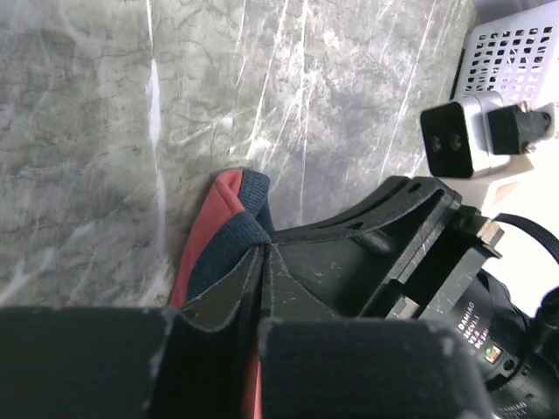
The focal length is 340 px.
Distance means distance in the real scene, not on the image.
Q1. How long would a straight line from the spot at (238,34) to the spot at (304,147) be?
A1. 3.3 inches

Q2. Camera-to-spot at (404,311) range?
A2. 5.7 inches

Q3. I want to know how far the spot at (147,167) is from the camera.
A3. 5.5 inches

